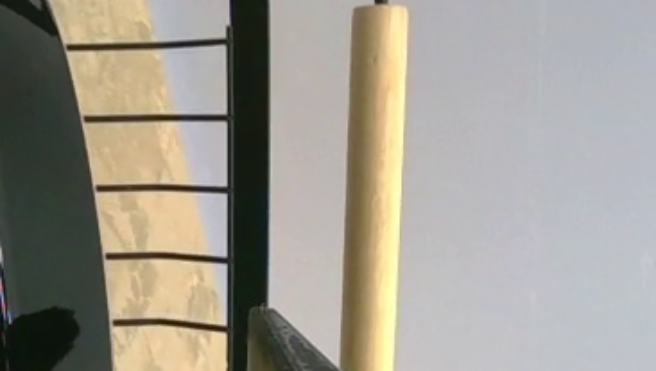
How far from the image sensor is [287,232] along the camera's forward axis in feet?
1.958

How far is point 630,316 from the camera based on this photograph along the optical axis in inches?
22.52

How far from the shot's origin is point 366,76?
268 mm

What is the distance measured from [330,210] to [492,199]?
0.110 metres

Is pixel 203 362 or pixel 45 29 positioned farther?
pixel 203 362

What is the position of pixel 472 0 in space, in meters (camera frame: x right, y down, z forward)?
(0.080, -0.107, 0.476)

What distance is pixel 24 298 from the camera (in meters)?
0.134

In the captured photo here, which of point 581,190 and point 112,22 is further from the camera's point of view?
point 581,190

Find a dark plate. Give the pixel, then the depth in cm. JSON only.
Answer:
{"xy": [25, 207], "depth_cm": 13.6}

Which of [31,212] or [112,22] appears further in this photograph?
[112,22]

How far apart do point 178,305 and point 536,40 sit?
0.974 feet

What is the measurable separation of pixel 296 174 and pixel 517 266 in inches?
6.44

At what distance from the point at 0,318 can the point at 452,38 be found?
40.1 cm

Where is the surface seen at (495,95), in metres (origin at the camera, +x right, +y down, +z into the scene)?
(0.099, -0.055, 0.505)

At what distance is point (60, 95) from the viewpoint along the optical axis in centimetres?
15.3

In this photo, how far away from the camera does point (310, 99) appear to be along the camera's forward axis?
532 millimetres

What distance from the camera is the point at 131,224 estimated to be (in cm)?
49.0

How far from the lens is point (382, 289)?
0.278 m
